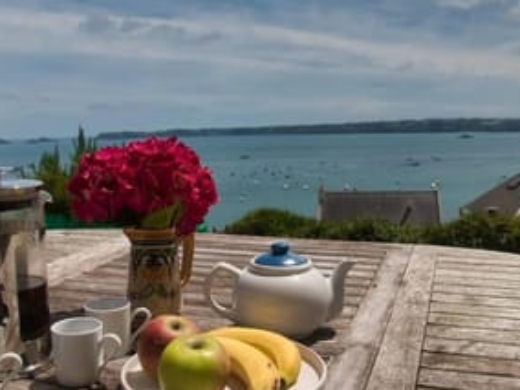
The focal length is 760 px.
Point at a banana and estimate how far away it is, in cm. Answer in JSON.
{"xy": [271, 348], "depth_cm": 90.1}
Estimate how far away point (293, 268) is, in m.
1.021
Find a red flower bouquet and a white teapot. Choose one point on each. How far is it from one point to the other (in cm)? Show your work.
Red flower bouquet: at (143, 185), depth: about 98.1 cm
White teapot: at (281, 292), depth: about 100.4 cm
Difference in the image plane: about 22.6 cm
Depth difference = 100.4 - 98.1 = 2.3 cm
Distance = sqrt(difference in the image plane^2 + depth difference^2) = sqrt(22.6^2 + 2.3^2) = 22.7 cm
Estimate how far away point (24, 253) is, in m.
0.917
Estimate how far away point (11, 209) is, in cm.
88.0
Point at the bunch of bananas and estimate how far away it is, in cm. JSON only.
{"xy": [260, 361], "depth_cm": 85.2}
